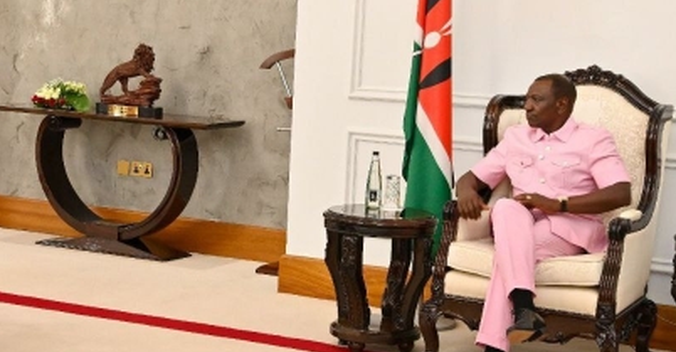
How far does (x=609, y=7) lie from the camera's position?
572 cm

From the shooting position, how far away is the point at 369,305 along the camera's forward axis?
5742mm

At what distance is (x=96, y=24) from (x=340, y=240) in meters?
2.98

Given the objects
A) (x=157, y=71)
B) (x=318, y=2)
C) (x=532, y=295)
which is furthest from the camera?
(x=157, y=71)

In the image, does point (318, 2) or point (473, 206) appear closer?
point (473, 206)

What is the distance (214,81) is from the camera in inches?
291

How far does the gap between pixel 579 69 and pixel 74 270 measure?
2836 millimetres

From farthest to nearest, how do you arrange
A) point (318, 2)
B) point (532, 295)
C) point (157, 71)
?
point (157, 71) > point (318, 2) > point (532, 295)

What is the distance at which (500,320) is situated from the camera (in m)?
4.80

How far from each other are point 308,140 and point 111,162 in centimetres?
178

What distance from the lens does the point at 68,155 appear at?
788 centimetres

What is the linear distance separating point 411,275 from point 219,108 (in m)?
2.37

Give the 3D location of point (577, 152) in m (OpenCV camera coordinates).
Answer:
(0.91, -0.09, 5.10)

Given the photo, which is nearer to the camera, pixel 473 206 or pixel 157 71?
pixel 473 206

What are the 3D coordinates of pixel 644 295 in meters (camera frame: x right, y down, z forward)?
(1.22, 0.48, 5.38)

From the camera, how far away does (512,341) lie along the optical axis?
4779mm

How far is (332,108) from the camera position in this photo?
636cm

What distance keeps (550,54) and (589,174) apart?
911 mm

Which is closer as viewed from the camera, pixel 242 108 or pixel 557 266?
pixel 557 266

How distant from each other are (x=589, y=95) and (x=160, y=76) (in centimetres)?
291

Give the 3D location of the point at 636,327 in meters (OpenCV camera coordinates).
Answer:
(1.20, 0.61, 5.42)

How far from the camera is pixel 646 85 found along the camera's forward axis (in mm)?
5664

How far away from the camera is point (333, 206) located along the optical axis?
19.1 ft
